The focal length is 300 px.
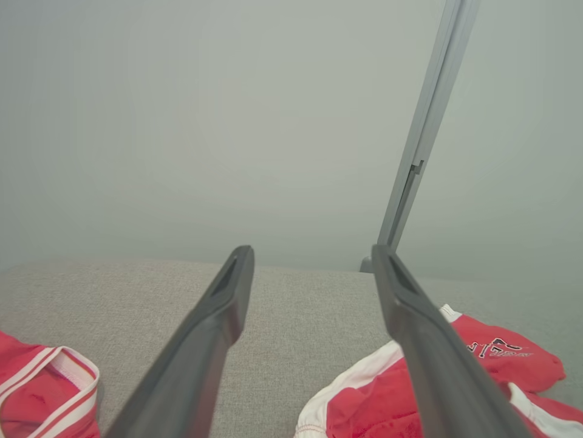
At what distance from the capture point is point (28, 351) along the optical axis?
238 millimetres

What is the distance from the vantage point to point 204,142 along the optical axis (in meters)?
0.62

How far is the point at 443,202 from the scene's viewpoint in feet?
2.35

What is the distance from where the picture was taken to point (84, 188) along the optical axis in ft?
2.10

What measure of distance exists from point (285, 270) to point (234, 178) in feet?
0.94

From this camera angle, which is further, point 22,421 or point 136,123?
point 136,123

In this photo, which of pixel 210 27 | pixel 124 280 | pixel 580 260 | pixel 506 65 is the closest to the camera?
pixel 124 280

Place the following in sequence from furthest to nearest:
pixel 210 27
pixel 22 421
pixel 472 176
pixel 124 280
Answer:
1. pixel 472 176
2. pixel 210 27
3. pixel 124 280
4. pixel 22 421

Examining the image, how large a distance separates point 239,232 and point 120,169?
270 mm

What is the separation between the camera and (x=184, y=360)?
6.5cm

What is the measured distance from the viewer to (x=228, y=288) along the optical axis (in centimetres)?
8.4

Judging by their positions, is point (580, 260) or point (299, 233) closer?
point (299, 233)

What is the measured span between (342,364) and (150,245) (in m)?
0.56

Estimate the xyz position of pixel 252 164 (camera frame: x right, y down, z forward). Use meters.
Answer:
(-0.081, -0.115, 0.643)

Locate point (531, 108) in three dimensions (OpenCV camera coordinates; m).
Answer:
(0.547, -0.255, 0.628)

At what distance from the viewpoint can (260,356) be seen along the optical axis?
0.940 feet

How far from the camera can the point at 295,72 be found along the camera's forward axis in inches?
22.74

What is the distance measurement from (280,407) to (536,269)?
0.94 metres

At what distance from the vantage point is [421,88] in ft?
1.98

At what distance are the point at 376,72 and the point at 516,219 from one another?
0.55 metres

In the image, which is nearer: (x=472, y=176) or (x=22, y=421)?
(x=22, y=421)

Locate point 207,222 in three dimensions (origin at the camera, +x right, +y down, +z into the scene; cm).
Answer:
(-18.8, 0.9, 68.9)

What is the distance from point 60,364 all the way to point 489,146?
82.8 centimetres
